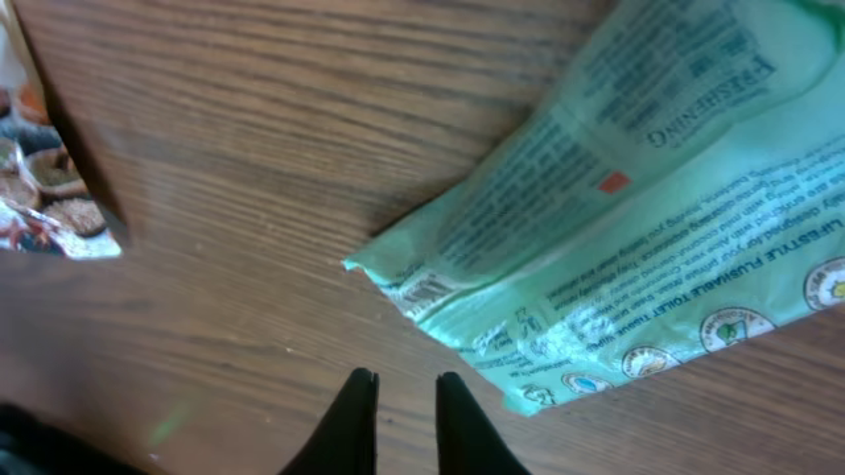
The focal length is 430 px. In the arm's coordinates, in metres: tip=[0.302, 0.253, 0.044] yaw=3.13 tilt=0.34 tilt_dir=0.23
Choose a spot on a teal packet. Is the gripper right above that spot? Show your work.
Teal packet: pixel (602, 284)
Spot straight below the gripper: (471, 270)
Error right in the picture: about 0.035 m
Error up in the picture: about 0.019 m, after correcting for the viewing angle (in raw pixels, the point is below the landing spot)
Picture right, in the arm's axes = (cos(yaw), sin(yaw)) = (cos(3.13), sin(3.13)) = (-1.000, 0.012)
Picture up, in the arm's axes = (-sin(yaw), cos(yaw)) = (-0.012, -1.000)
Move = error right * picture right + error up * picture up = 0.035 * (-1.000, 0.012) + 0.019 * (-0.012, -1.000) = (-0.035, -0.019) m
New position = tip + move = (0.302, 0.253) + (-0.035, -0.019) = (0.267, 0.234) m
Distance to move = sqrt((-0.035)^2 + (-0.019)^2) = 0.040 m
Lined up (within 0.02 m)? 0.040 >= 0.02, so no
